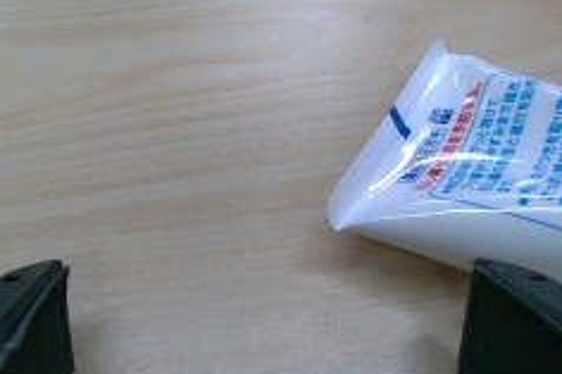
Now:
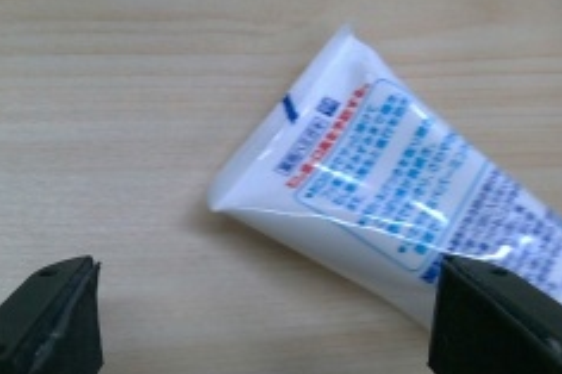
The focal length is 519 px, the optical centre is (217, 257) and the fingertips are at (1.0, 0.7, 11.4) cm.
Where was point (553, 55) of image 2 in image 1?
out of view
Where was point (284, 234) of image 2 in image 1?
[425, 239]
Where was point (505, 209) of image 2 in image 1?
out of view
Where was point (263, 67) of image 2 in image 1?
[359, 108]
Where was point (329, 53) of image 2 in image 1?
[426, 72]
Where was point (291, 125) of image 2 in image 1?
[405, 138]
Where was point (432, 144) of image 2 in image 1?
out of view
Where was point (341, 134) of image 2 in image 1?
[465, 134]
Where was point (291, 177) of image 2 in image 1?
[420, 182]
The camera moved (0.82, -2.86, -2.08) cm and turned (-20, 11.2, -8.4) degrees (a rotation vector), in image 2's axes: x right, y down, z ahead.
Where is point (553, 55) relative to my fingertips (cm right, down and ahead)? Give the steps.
Same point in image 1: out of view, so can't triangulate
Depth by eye: about 16.9 cm
Right of the camera: about 11.1 cm
Down from the camera: about -6.7 cm
From the fingertips = (right, down, depth) - fingertips = (11.1, -6.7, 16.9) - (1.0, 0.7, 11.4) = (10.1, -7.4, 5.5) cm
If I closed now, would that point be between the fingertips? no
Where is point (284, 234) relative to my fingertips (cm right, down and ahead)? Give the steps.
Same point in image 1: (425, 239)
Lens distortion: small
With the camera's turn undone = (425, 239) rotated by (20, -11.2, 8.4) degrees = (337, 79)
Parallax in y = 79 - 234 = -155 px
Pixels from centre = 79 - 257 = -178 px
Depth = (focal length * move down - pixels from centre * move ahead) / parallax = (519 * (-2.86) - (-178) * (-2.08)) / (-155) = (-1484.34 - 370.24) / (-155) = -1854.58 / (-155) = 12.0 cm
Right of the camera = (x - centre x) * depth / focal length = (284 - 217) * 12.0 / 519 = 1.5 cm
Down from the camera = (y - centre y) * depth / focal length = (234 - 257) * 12.0 / 519 = -0.5 cm
From the fingertips = (right, down, depth) - fingertips = (1.5, -0.5, 12.0) - (1.0, 0.7, 11.4) = (0.5, -1.2, 0.6) cm
If I closed now, would that point be between the fingertips? maybe
